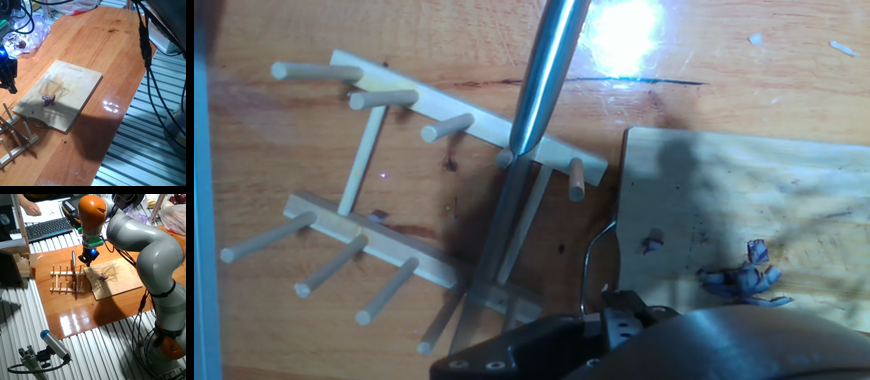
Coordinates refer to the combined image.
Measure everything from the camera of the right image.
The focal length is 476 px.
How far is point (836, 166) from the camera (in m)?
0.334
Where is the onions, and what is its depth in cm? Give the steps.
Position in the image: (743, 279)
Edges: (722, 297), (777, 267)
Span in the image = √((777 − 722)² + (297 − 267)²) = 63 px
Actual span ≈ 4.4 cm
Distance = focal length × actual span ÷ span in the image = 476 × 4.4 ÷ 63 = 33.2 cm
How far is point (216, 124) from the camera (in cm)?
37.5
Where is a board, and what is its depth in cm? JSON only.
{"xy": [765, 201], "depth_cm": 34.1}
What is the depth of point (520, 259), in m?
0.382
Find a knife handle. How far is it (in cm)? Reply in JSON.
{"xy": [549, 64], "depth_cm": 24.9}
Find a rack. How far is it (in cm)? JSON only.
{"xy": [395, 243], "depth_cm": 36.6}
